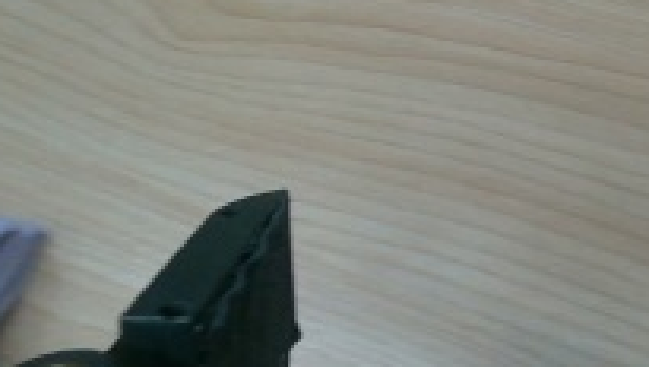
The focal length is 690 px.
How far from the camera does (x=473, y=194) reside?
0.158m

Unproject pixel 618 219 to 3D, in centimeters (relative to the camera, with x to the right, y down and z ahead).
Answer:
(6.5, 0.8, 14.5)

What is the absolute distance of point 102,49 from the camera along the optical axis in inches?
8.63

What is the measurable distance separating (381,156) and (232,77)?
54 mm

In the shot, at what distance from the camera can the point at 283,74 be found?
0.641 feet

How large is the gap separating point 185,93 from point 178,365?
0.459ft

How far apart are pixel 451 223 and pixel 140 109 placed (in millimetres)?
95

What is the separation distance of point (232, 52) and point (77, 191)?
57mm

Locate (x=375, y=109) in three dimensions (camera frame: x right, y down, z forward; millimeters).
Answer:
(14, -19, 180)

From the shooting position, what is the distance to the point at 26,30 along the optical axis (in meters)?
0.233

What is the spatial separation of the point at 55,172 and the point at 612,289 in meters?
0.143

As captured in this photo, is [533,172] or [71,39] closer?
[533,172]

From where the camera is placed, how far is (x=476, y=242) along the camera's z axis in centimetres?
15.0

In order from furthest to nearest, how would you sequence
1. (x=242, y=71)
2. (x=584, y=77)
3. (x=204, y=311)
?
(x=242, y=71)
(x=584, y=77)
(x=204, y=311)

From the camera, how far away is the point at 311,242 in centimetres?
16.1

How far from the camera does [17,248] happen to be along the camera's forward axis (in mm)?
175

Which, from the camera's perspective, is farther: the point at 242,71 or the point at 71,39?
the point at 71,39

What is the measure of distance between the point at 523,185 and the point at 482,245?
0.019 meters

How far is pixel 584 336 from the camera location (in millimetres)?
131

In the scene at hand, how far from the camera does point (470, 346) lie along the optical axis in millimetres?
137

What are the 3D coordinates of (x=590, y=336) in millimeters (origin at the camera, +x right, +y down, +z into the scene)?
(53, 31, 131)

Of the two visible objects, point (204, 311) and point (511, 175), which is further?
point (511, 175)

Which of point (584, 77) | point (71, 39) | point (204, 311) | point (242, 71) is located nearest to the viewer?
point (204, 311)
